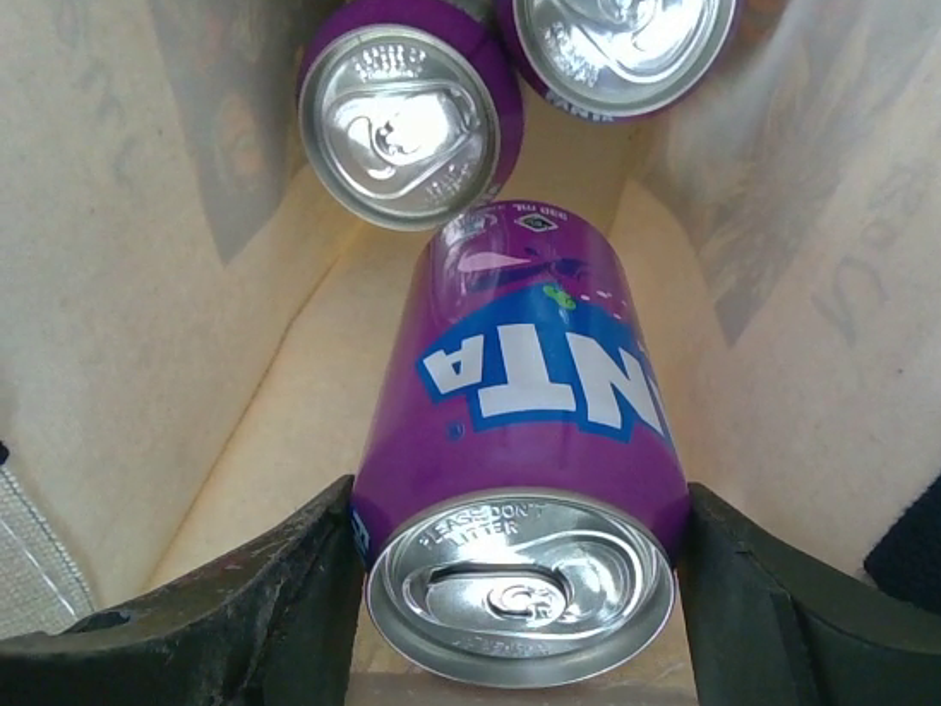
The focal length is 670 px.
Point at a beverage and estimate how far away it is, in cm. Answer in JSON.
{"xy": [611, 50], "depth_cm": 16.8}
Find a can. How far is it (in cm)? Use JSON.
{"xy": [520, 499], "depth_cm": 10.0}
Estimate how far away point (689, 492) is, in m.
0.13
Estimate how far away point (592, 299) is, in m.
0.14
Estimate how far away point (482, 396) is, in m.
0.11
